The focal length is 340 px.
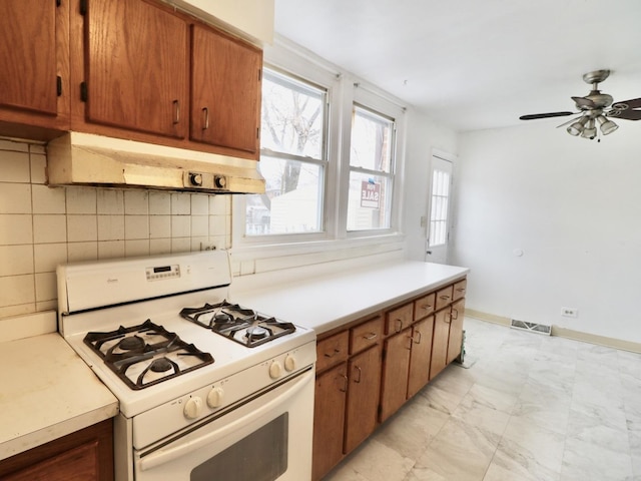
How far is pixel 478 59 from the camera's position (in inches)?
91.0

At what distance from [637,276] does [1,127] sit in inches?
190

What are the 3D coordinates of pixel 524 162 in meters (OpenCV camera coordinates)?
(2.39, -0.91, 4.04)

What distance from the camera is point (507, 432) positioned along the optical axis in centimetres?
222

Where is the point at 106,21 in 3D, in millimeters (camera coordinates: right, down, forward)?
(-667, -682, 1073)

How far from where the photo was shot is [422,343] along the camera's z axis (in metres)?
2.38

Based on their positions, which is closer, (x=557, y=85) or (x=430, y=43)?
(x=430, y=43)

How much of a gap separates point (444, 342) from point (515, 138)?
9.07ft

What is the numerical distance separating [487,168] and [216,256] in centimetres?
384

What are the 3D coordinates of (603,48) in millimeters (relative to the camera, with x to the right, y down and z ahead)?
(1719, -1165, 2092)

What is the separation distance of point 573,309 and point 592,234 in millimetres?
837

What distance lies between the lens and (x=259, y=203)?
2139 millimetres

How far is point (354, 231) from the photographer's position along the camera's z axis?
2.87 meters

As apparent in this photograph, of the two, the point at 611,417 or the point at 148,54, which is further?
the point at 611,417

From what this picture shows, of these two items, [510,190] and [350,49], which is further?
[510,190]

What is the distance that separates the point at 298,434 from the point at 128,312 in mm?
834

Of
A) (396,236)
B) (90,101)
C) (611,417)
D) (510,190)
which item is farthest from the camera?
(510,190)

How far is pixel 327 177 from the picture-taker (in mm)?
2551

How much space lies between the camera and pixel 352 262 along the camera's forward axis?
2.80m

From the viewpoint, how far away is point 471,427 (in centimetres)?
226

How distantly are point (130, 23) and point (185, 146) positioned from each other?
41cm

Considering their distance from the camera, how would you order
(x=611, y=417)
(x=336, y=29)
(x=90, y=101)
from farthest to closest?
1. (x=611, y=417)
2. (x=336, y=29)
3. (x=90, y=101)

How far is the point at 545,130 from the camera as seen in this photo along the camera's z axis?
3865 millimetres
